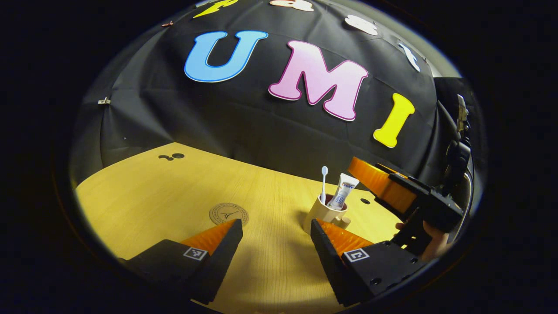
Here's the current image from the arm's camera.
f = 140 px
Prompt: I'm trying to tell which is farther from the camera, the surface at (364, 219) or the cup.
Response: The surface at (364, 219)

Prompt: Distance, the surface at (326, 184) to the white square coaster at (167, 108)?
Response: I don't see any white square coaster in this image.

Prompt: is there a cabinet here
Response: No

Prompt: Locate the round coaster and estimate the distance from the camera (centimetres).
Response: (228, 213), 27.1 cm

